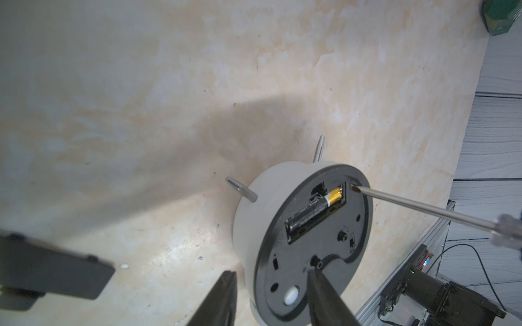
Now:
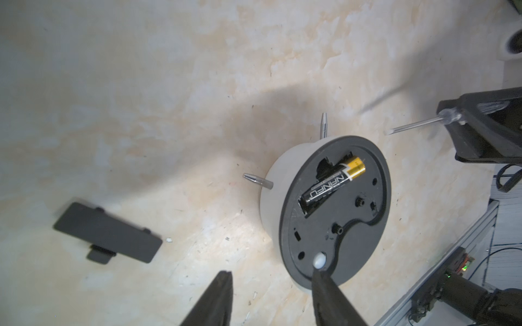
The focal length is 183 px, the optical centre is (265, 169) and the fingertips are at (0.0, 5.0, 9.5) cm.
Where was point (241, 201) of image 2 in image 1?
[217, 215]
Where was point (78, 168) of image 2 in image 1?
out of view
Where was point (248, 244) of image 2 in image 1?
[226, 261]
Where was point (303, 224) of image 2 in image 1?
[284, 252]
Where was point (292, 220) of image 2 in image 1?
[275, 244]
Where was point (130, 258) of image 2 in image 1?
[67, 296]
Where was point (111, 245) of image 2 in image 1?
[36, 284]
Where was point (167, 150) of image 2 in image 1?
[120, 156]
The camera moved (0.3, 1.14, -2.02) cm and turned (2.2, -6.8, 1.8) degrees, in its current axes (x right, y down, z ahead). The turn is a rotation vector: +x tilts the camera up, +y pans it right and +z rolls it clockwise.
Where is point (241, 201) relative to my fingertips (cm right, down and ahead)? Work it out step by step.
Same point in image 1: (217, 215)
Lens distortion: small
Without the rotation = (217, 215) rotated by (-2.2, 6.8, -1.8) degrees = (241, 223)
Shift in y = 223 - 201 = 22 px
Pixels from centre = 223 - 169 = 54 px
Depth = (focal length * move down - pixels from centre * move ahead) / shift = (183 * 1.14 - 54 * (-2.02)) / 22 = (208.62 - (-109.08)) / 22 = 317.7 / 22 = 14.4 cm
Right of the camera = (x - centre x) * depth / focal length = (241 - 265) * 14.4 / 183 = -1.9 cm
Down from the camera = (y - centre y) * depth / focal length = (201 - 169) * 14.4 / 183 = 2.5 cm
From the fingertips = (right, down, depth) - fingertips = (-1.9, 2.5, 14.4) - (0.0, 5.0, 9.5) = (-1.9, -2.5, 4.9) cm
Would closing now pinch that exact spot? no
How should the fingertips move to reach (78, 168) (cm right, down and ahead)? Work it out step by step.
Same point in image 1: out of view, so can't triangulate
Depth ~ 10.4 cm
Right of the camera = (x - centre x) * depth / focal length = (78 - 265) * 10.4 / 183 = -10.6 cm
Down from the camera = (y - centre y) * depth / focal length = (168 - 169) * 10.4 / 183 = -0.1 cm
From the fingertips = (right, down, depth) - fingertips = (-10.6, -0.1, 10.4) - (0.0, 5.0, 9.5) = (-10.6, -5.1, 0.9) cm
Would closing now pinch that exact spot? no
